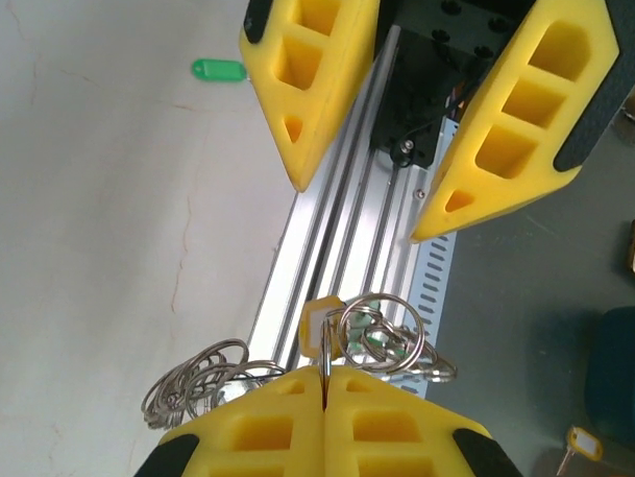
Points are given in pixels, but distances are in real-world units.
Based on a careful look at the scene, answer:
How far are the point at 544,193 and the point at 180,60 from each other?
0.348 m

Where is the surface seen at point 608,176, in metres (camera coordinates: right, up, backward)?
(0.380, 0.080, -0.528)

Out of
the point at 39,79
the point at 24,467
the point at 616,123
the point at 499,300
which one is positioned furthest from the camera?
the point at 616,123

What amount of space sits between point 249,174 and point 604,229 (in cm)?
44.5

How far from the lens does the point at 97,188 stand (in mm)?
315

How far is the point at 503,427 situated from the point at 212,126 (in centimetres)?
39.7

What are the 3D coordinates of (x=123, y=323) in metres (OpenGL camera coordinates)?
(-0.144, -0.063, -0.304)

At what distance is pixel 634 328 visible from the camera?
405 mm

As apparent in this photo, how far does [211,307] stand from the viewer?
32.7 centimetres

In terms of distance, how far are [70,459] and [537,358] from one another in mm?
431

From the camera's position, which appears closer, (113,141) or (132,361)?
(132,361)

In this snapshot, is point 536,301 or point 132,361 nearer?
point 132,361

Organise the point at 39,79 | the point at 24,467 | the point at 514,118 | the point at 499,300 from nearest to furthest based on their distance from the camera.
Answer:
the point at 514,118, the point at 24,467, the point at 39,79, the point at 499,300

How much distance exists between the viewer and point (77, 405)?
28.4cm

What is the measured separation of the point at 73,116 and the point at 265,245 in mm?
181

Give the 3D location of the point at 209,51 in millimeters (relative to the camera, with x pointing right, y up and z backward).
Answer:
(-98, 169, -368)

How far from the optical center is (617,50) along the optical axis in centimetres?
8.3

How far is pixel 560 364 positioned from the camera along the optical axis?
0.440 metres

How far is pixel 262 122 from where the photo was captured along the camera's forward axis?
37.3cm

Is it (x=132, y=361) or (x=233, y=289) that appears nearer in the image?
(x=132, y=361)

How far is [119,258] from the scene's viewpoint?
0.311 meters

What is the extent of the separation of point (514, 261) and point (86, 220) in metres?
0.416

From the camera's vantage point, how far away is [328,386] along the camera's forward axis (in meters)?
0.080
